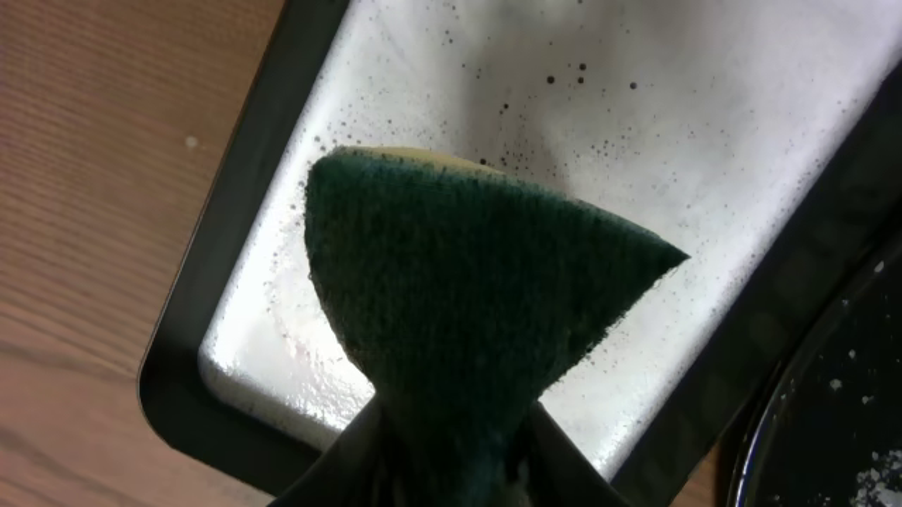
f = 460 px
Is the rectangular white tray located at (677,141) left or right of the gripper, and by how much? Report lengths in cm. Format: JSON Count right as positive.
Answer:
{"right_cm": 8.1}
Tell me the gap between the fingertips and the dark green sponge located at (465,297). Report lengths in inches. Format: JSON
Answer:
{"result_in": 1.5}
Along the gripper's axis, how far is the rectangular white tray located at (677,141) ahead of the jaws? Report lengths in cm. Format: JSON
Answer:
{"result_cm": 9.7}
